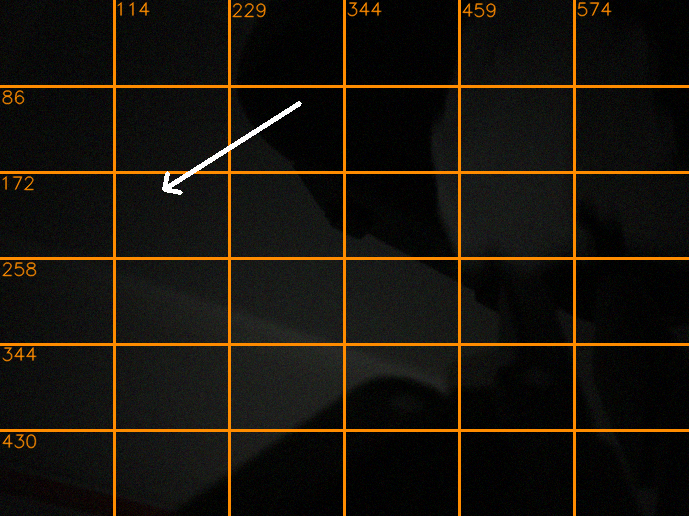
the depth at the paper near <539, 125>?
roughly 18.9 cm
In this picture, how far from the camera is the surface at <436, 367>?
roughly 44.8 cm
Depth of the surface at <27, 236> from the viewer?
roughly 39.2 cm
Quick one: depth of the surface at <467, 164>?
roughly 19.6 cm
